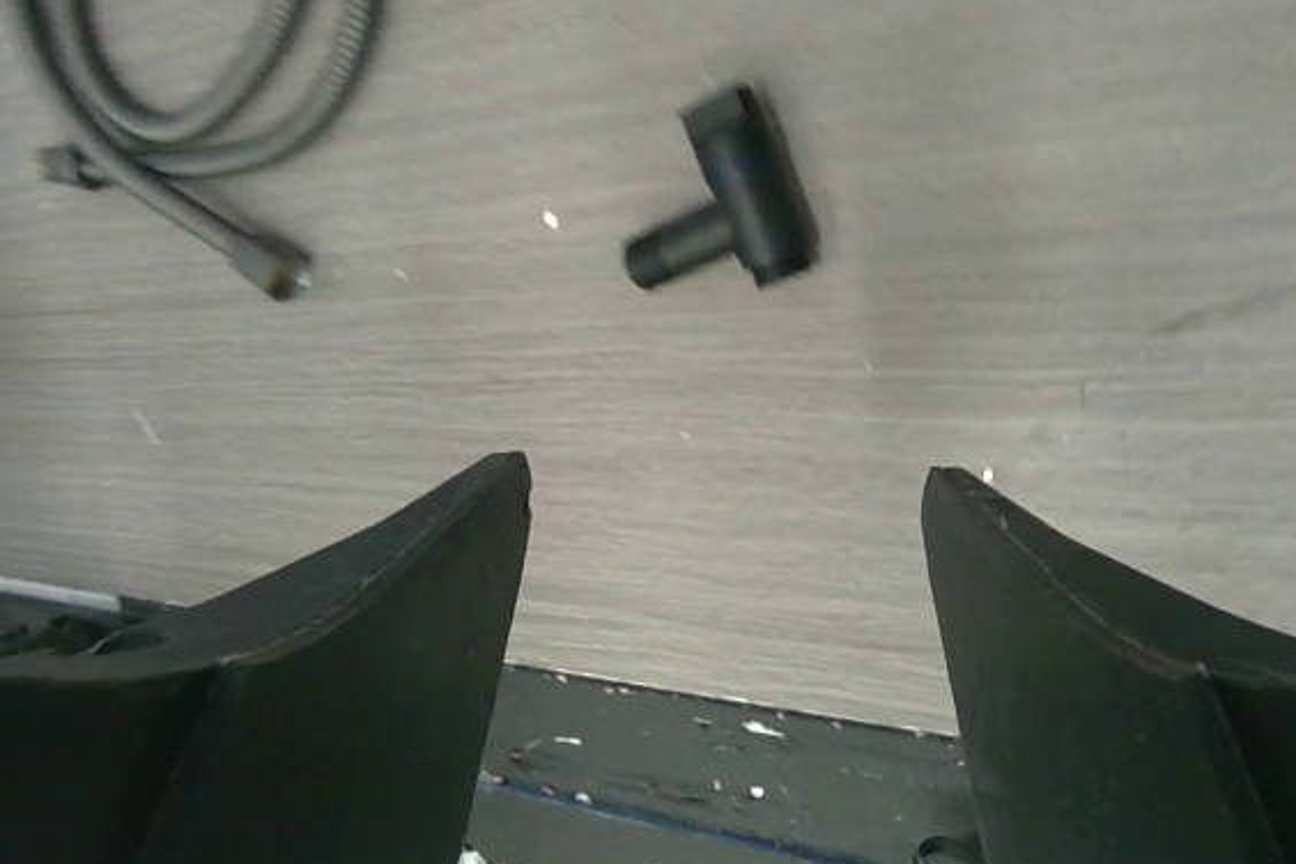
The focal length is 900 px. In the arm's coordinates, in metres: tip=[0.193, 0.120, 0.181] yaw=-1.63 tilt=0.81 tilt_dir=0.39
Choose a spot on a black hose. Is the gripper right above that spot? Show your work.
Black hose: pixel (134, 148)
Where the gripper would land: (936, 360)
Offset right in the picture: about -0.364 m
Offset up in the picture: about 0.078 m
Picture right, in the arm's axes = (cos(yaw), sin(yaw)) = (cos(-1.63), sin(-1.63)) = (-0.059, -0.998)
Picture up, in the arm's axes = (-sin(yaw), cos(yaw)) = (0.998, -0.059)
Move = offset right * picture right + offset up * picture up = -0.364 * (-0.059, -0.998) + 0.078 * (0.998, -0.059) = (0.099, 0.359) m
Goal = tip + move = (0.193, 0.120) + (0.099, 0.359) = (0.292, 0.479) m
Length of the move = sqrt(0.099^2 + 0.359^2) = 0.372 m
Lined up (within 0.02 m)? 0.372 >= 0.02, so no
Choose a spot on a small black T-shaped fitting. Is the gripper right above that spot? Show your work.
Small black T-shaped fitting: pixel (759, 219)
Where the gripper would land: (936, 360)
Offset right in the picture: about -0.053 m
Offset up in the picture: about 0.045 m
Picture right, in the arm's axes = (cos(yaw), sin(yaw)) = (cos(-1.63), sin(-1.63)) = (-0.059, -0.998)
Picture up, in the arm's axes = (-sin(yaw), cos(yaw)) = (0.998, -0.059)
Move = offset right * picture right + offset up * picture up = -0.053 * (-0.059, -0.998) + 0.045 * (0.998, -0.059) = (0.048, 0.050) m
Goal = tip + move = (0.193, 0.120) + (0.048, 0.050) = (0.241, 0.170) m
Length of the move = sqrt(0.048^2 + 0.050^2) = 0.069 m
Lined up (within 0.02 m)? 0.069 >= 0.02, so no
